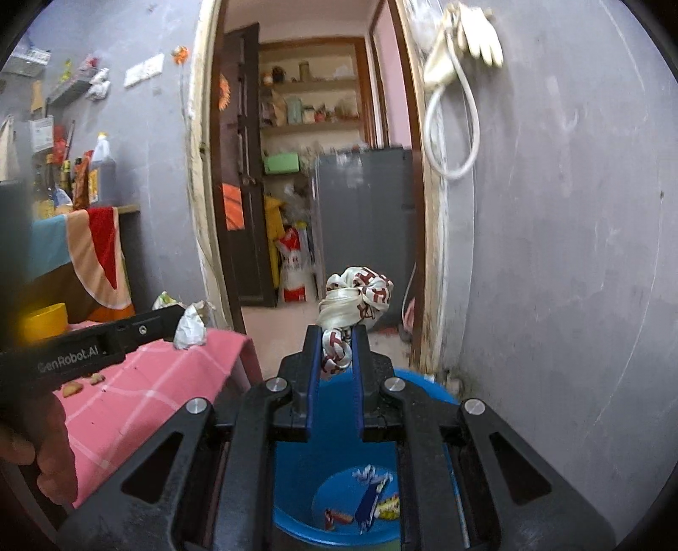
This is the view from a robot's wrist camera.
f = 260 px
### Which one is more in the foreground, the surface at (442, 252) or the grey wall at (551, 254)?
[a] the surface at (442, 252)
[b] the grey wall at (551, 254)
b

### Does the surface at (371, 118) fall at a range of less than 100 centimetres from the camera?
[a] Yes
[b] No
b

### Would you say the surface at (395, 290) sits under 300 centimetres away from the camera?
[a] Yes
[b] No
a

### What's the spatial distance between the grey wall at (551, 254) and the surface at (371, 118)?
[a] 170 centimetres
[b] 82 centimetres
a

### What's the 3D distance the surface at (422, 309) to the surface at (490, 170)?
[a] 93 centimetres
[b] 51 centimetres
b

